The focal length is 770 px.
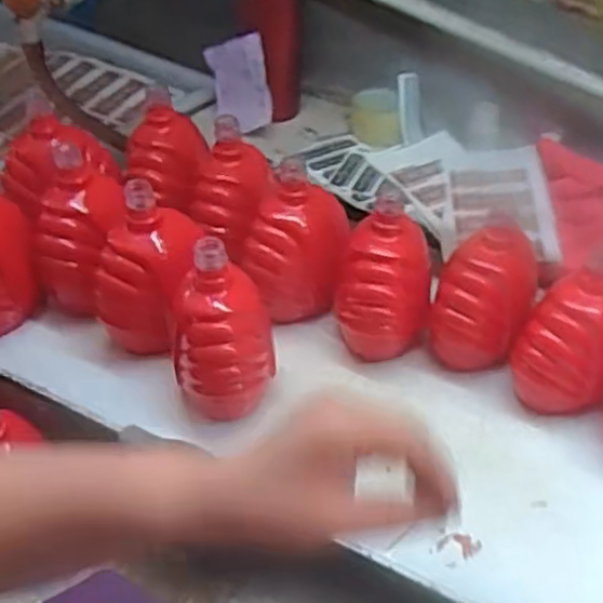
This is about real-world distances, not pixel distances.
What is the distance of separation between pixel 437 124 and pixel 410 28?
0.13 metres

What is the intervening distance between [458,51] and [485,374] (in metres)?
0.41

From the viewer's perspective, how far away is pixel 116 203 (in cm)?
76.0

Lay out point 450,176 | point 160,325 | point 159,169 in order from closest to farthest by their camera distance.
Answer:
point 160,325 < point 159,169 < point 450,176

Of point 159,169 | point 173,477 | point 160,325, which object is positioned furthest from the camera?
point 159,169

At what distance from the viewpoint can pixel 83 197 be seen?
743 mm

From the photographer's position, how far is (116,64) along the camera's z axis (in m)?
1.08

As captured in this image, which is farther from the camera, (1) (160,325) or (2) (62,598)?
(1) (160,325)

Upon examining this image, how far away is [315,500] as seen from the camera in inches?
14.09

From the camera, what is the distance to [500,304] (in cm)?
71.6

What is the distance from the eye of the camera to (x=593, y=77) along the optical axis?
0.89 m

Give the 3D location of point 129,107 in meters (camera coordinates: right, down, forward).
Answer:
(-0.214, -0.235, 1.049)

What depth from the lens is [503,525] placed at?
62.5 centimetres

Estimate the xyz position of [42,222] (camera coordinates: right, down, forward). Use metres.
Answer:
(-0.233, -0.066, 0.742)

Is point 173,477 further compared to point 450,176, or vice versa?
point 450,176

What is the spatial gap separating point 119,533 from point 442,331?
0.43 m

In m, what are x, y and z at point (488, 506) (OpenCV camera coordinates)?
(0.163, 0.177, 0.639)

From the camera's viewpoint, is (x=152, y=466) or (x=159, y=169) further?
(x=159, y=169)

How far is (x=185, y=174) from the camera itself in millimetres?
797

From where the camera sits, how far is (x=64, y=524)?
381mm

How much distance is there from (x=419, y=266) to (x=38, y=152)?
1.270 feet

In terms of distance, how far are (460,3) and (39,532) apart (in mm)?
717

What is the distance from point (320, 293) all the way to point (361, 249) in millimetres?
80
